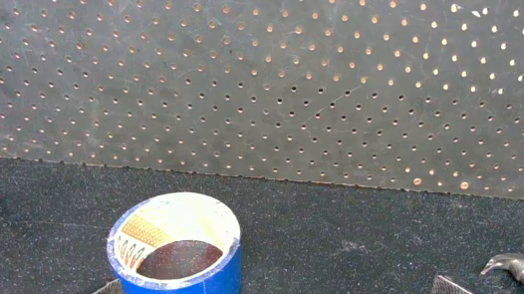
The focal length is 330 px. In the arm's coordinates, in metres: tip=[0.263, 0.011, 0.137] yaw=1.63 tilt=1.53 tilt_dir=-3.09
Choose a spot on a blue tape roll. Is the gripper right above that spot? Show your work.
Blue tape roll: pixel (175, 261)
Spot straight below the gripper: below the picture
Gap right in the picture: about -0.087 m
Gap up in the picture: about 0.110 m
Picture right, in the arm's axes = (cos(yaw), sin(yaw)) = (cos(1.63), sin(1.63)) = (-0.059, 0.998)
Picture up, in the arm's axes = (-sin(yaw), cos(yaw)) = (-0.998, -0.059)
Move = gap right * picture right + gap up * picture up = -0.087 * (-0.059, 0.998) + 0.110 * (-0.998, -0.059) = (-0.105, -0.093) m
Target = tip + move = (0.263, 0.011) + (-0.105, -0.093) = (0.158, -0.082) m
Length of the move = sqrt((-0.105)^2 + (-0.093)^2) = 0.140 m
Lined up (within 0.02 m)? 0.140 >= 0.02, so no
